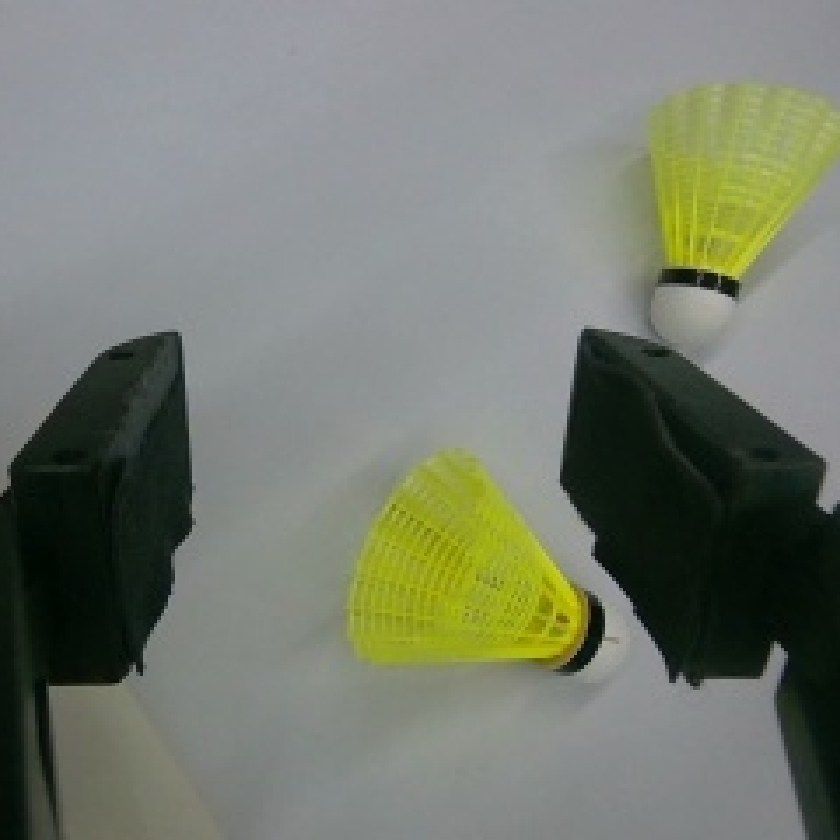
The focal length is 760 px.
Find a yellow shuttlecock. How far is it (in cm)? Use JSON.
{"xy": [747, 141], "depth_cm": 24.2}
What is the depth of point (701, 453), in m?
0.08
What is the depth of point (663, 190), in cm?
26.6
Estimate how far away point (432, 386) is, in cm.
26.1
